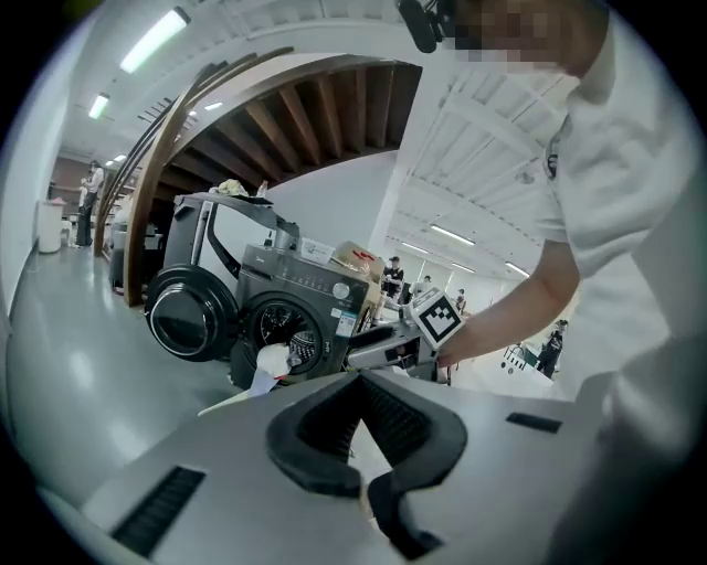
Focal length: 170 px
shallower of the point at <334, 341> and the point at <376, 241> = point at <334, 341>
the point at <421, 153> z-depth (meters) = 1.58
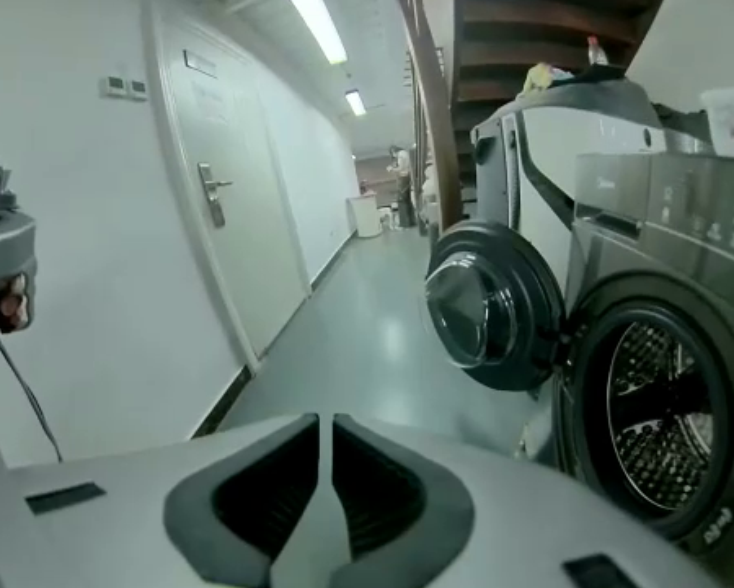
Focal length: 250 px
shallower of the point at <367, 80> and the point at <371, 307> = point at <371, 307>
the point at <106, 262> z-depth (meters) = 0.52
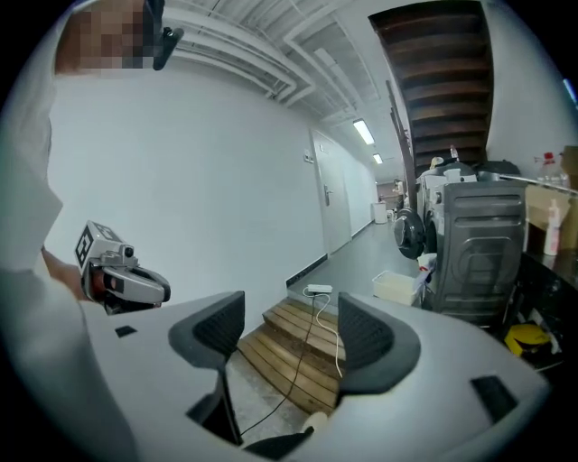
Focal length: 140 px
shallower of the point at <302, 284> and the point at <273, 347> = point at <273, 347>
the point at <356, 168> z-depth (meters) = 3.41
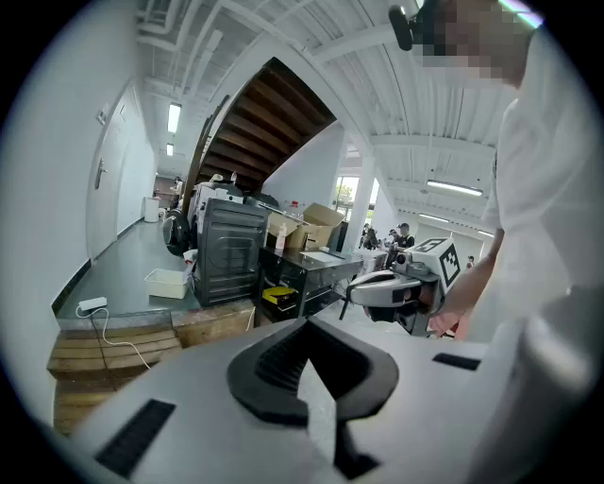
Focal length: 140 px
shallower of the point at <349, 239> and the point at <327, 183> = point at <327, 183>
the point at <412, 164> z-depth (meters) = 2.04
